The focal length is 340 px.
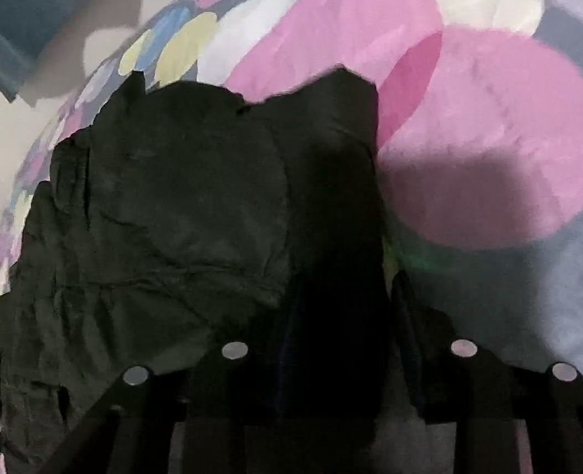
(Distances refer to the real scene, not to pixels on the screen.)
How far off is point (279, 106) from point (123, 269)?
13.3cm

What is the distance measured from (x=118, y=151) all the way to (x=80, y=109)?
1.147 feet

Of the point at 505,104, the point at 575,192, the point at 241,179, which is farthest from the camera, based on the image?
the point at 241,179

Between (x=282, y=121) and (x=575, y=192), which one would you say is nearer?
(x=575, y=192)

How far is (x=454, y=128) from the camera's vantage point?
0.12 m

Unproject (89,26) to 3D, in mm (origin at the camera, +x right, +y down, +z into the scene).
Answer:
(-460, -423, 536)

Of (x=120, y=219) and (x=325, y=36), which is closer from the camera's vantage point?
(x=325, y=36)

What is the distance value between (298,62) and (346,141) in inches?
3.56

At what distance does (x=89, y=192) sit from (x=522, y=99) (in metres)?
0.31

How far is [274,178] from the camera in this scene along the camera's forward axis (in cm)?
13.2

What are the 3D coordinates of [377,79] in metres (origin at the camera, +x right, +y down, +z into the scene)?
(0.040, -0.075, 0.147)

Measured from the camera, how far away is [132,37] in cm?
45.1

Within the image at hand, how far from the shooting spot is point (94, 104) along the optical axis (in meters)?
0.41

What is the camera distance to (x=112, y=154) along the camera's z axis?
23.4cm

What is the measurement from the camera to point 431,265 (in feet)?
0.36

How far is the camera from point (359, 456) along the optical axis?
98mm

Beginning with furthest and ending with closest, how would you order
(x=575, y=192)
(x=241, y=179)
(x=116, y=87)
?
(x=116, y=87), (x=241, y=179), (x=575, y=192)

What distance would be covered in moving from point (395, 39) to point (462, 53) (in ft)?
0.13

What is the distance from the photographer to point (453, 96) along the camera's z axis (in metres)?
0.12

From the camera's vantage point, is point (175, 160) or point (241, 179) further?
point (175, 160)

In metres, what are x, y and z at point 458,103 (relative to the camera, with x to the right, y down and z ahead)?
(0.068, -0.054, 0.120)

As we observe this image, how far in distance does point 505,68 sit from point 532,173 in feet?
0.17

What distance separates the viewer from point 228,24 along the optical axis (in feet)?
0.86
